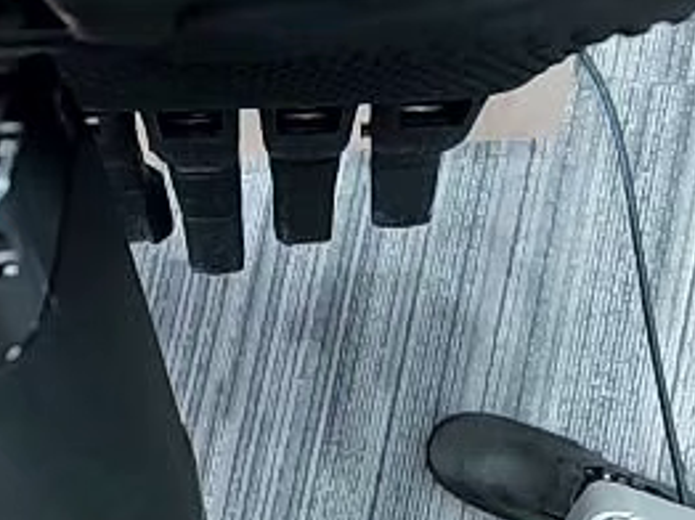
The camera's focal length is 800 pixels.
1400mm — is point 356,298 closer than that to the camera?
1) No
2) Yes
2)
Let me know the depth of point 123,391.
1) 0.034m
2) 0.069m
2)
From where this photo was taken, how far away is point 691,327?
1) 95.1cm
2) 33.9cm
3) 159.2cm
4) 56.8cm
4)
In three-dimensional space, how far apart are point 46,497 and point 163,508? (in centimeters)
1.4cm
